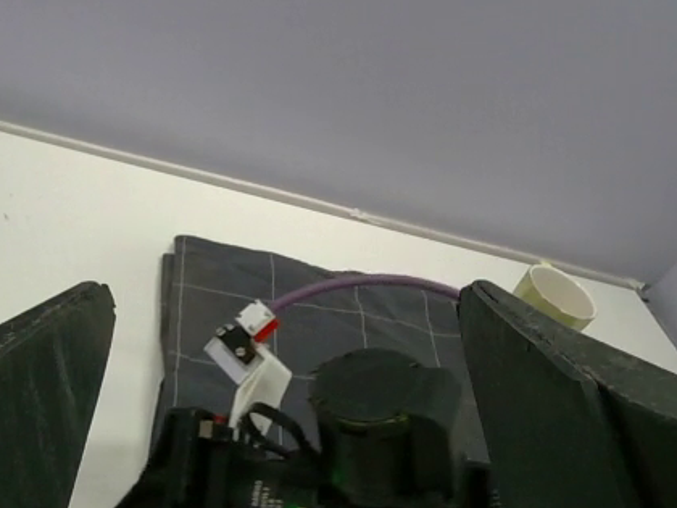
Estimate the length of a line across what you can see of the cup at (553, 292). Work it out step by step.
True span ≈ 8.8 cm
Edge pixels: (524, 275), (594, 316)
Span in the image = √((594 - 524)² + (316 - 275)²) = 81 px
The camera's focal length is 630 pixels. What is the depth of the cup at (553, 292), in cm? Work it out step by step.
Depth = focal length · true span / span in the image = 630 · 8.8 / 81 = 68.4 cm
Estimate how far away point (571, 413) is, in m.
0.089
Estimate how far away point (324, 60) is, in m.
0.727
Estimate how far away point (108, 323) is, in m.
0.150
